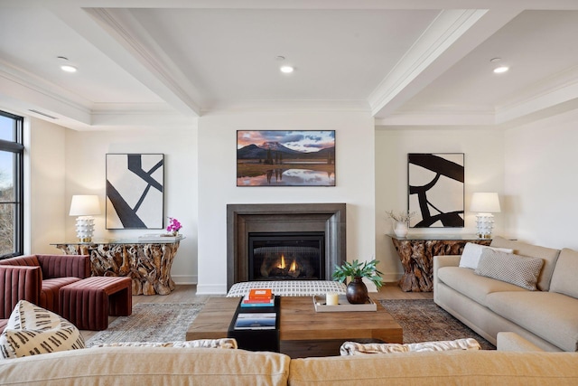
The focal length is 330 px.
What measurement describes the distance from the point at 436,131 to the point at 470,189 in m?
1.03

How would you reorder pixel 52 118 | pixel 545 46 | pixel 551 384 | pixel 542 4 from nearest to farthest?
pixel 551 384 → pixel 542 4 → pixel 545 46 → pixel 52 118

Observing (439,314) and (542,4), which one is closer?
(542,4)

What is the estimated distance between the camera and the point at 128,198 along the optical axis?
16.0 feet

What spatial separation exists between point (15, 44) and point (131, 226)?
2.77 meters

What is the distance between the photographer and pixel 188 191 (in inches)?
195

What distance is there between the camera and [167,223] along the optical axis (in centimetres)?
492

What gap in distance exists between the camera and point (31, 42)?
2.63m

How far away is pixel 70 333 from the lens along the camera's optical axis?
130 cm

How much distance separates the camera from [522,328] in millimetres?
2541

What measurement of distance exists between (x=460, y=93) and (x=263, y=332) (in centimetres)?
354

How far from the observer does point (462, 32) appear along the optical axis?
2135 mm

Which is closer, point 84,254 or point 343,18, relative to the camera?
point 343,18

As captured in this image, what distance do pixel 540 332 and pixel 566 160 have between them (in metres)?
2.65

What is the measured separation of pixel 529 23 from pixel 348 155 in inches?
92.6

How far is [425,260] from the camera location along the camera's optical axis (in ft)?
14.5

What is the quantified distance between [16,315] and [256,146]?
3294 millimetres

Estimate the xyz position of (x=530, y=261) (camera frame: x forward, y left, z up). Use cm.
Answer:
(305, -225, -64)

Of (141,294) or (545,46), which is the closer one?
(545,46)

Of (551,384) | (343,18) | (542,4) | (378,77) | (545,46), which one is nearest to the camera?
(551,384)

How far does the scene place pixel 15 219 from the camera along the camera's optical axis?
13.5 ft

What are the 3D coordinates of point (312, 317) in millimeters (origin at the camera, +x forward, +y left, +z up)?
(2496, -182, -948)

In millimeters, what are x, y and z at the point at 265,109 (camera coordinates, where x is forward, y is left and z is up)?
(4340, 305, 1099)
